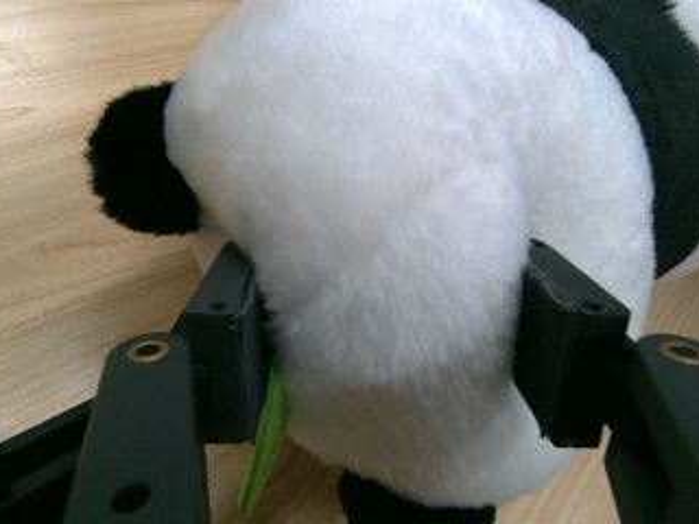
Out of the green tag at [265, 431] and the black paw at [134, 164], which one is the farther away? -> black paw
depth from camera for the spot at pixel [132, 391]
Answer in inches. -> 2.4
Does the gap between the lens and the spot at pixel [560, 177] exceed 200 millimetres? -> no
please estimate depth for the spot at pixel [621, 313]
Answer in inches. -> 2.8
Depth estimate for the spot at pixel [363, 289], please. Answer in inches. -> 3.8
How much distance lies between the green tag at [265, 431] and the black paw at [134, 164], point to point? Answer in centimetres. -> 7.4
